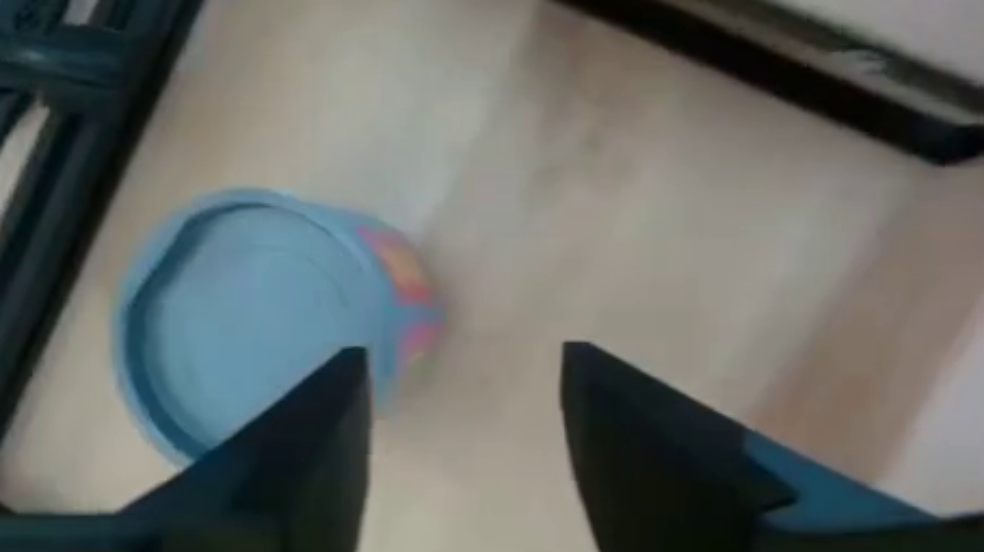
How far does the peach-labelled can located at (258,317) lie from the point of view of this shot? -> About 170 mm
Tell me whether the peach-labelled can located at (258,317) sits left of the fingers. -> Yep
